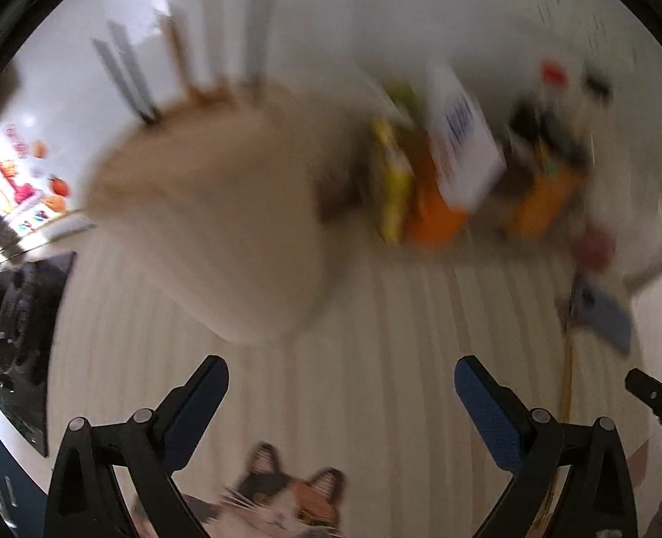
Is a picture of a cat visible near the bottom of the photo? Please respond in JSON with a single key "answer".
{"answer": "yes"}

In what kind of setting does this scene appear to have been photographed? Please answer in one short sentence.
The scene appears to be a kitchen countertop.

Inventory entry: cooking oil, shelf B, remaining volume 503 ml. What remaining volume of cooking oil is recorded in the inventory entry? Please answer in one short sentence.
The recorded remaining volume of cooking oil is 503 ml.

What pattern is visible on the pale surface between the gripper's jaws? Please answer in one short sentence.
The surface has a pattern of light beige and brown stripes.

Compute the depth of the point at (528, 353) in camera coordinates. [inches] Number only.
9.9

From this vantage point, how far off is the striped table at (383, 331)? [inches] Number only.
10.8

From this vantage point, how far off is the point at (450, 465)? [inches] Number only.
7.9

